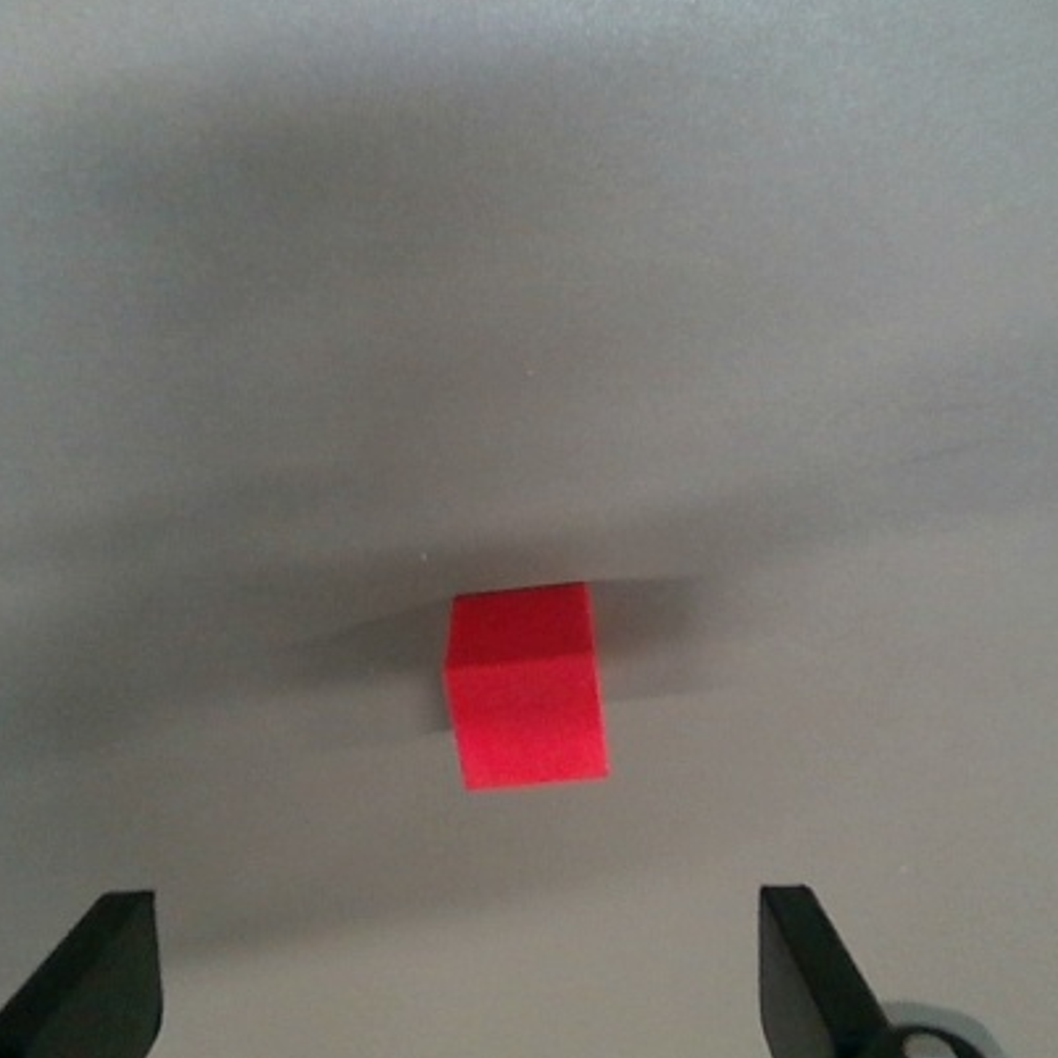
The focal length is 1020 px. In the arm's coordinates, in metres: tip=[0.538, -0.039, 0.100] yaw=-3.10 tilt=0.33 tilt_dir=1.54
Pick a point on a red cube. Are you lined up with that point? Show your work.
Red cube: at (530, 690)
Going straight down, the gripper lands at: (485, 632)
Error right in the image ≈ 0.011 m
Error up in the image ≈ -0.010 m
Image right, in the arm's axes = (cos(yaw), sin(yaw)) = (cos(-3.10), sin(-3.10)) = (-0.999, -0.042)
Image up, in the arm's axes = (-sin(yaw), cos(yaw)) = (0.042, -0.999)
Move = error right × image right + error up × image up = 0.011 × (-0.999, -0.042) + (-0.010) × (0.042, -0.999) = (-0.011, 0.010) m
Target = tip + move = (0.538, -0.039) + (-0.011, 0.010) = (0.527, -0.029) m
Length of the move = √((-0.011)² + 0.010²) = 0.015 m
Lined up (within 0.02 m)? 0.015 < 0.02, so yes
